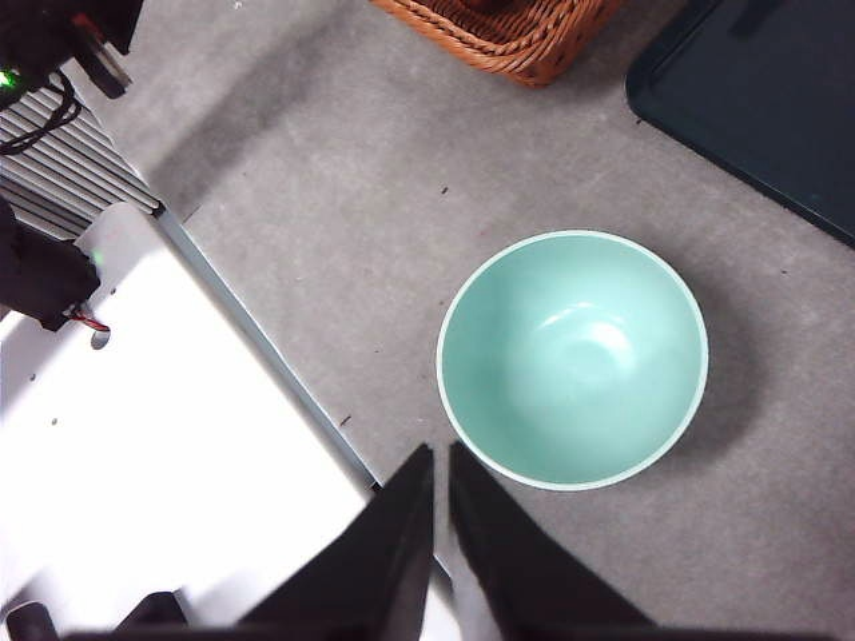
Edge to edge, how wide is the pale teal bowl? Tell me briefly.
I'd say 12.3 centimetres.
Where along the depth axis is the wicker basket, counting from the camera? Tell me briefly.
Roughly 31.9 centimetres.
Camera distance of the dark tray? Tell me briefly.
33.1 centimetres.
